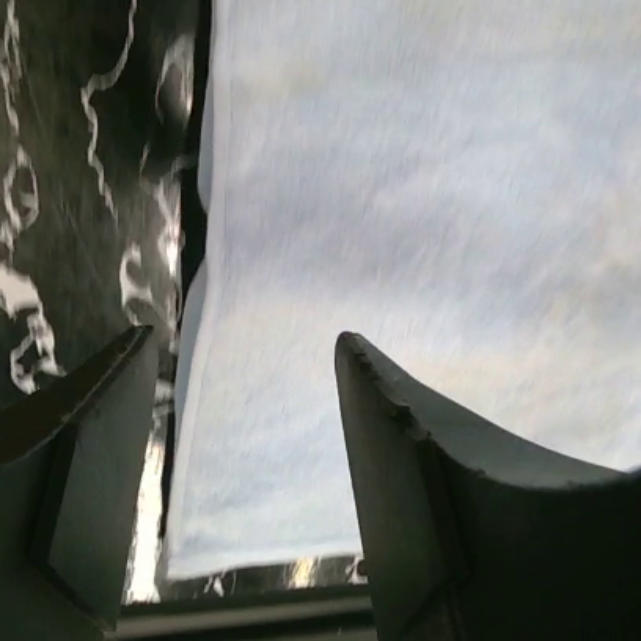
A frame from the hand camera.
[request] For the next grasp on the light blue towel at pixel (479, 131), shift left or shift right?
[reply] right
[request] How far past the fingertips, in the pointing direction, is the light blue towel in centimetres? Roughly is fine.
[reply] 12
